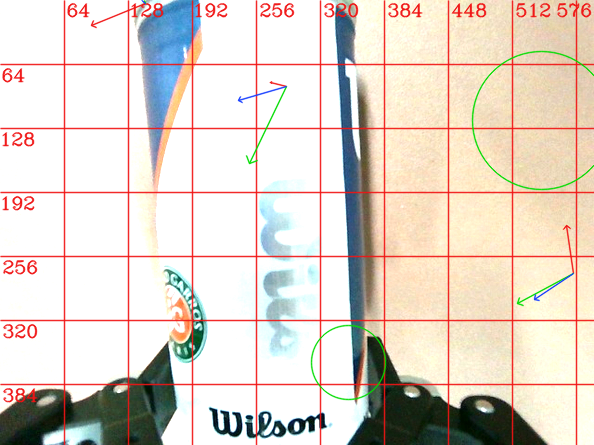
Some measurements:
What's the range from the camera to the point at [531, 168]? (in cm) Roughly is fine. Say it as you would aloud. Sixteen centimetres.
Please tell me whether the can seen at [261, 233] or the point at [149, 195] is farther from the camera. The point at [149, 195].
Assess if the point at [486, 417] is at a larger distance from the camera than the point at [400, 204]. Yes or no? No.
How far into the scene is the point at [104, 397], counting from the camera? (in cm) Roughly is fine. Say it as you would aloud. Eleven centimetres.
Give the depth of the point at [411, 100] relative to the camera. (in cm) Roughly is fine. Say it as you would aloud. Sixteen centimetres.
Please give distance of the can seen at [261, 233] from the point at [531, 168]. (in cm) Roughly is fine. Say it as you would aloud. Fourteen centimetres.
